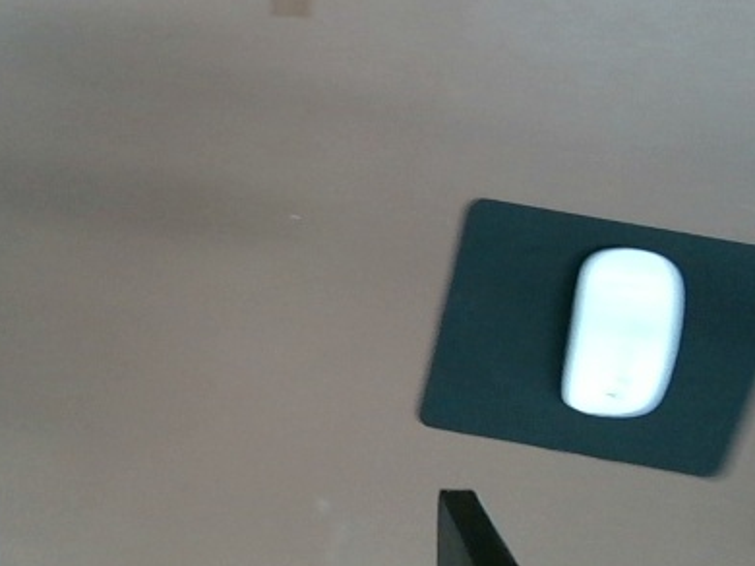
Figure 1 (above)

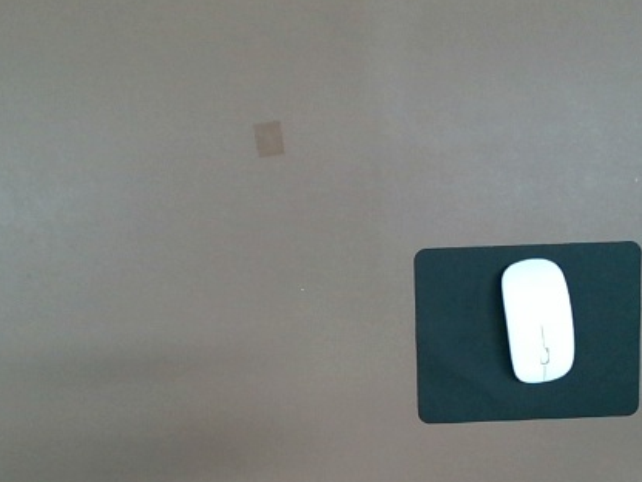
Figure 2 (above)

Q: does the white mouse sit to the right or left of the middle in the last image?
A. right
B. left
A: A. right
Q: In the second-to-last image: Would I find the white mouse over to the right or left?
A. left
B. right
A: B. right
